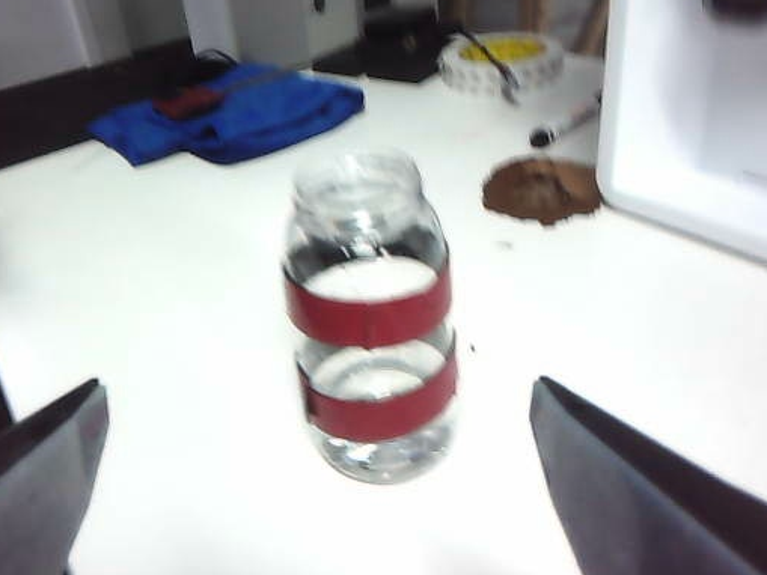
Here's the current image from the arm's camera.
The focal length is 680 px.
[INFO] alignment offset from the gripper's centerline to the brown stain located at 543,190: 166 mm right and 152 mm down.
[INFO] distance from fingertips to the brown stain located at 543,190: 422 mm.
